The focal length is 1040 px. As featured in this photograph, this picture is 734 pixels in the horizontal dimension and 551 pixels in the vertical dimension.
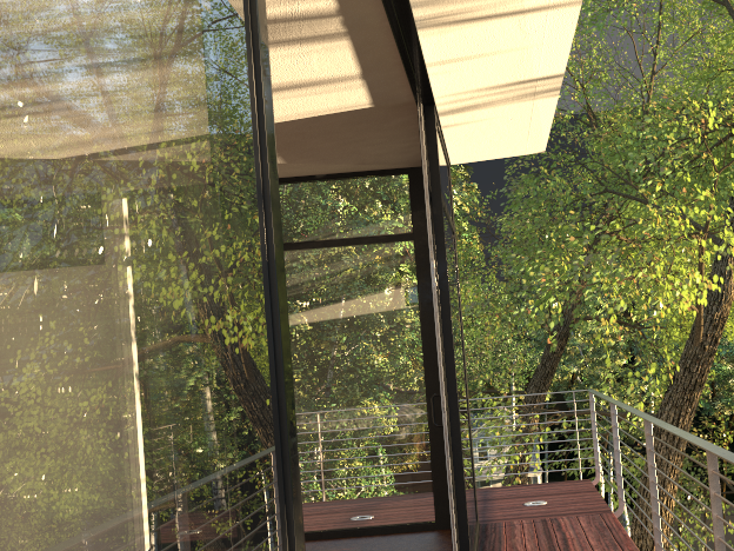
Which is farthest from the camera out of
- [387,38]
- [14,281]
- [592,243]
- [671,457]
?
[592,243]

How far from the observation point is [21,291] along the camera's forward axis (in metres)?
0.52

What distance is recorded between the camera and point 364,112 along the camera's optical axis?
5354 mm

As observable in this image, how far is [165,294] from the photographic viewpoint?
74 centimetres

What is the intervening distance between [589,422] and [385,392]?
36.4 metres

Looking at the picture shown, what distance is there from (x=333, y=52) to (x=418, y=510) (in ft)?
12.4

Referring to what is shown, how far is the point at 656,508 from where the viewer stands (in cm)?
536

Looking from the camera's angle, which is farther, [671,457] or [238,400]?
[671,457]

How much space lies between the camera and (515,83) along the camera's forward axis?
5.46 m

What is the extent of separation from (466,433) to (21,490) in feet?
19.2

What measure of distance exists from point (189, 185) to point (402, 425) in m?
6.39

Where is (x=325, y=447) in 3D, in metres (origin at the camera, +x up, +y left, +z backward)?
(-1.18, 0.28, -7.16)

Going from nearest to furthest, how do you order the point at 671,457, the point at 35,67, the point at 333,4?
1. the point at 35,67
2. the point at 333,4
3. the point at 671,457

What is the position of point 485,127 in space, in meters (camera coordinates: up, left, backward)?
(0.91, -0.73, -6.41)

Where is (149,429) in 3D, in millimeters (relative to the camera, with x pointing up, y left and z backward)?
(-98, 137, -683)

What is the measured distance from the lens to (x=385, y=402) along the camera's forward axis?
7.13 metres

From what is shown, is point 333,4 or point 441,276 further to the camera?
point 441,276

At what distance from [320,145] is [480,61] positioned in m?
1.29

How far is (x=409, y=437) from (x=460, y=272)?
1158cm

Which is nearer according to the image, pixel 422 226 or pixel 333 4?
pixel 333 4

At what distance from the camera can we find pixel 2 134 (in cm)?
52

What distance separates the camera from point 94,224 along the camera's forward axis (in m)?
0.62

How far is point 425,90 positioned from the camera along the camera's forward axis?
5.10 meters
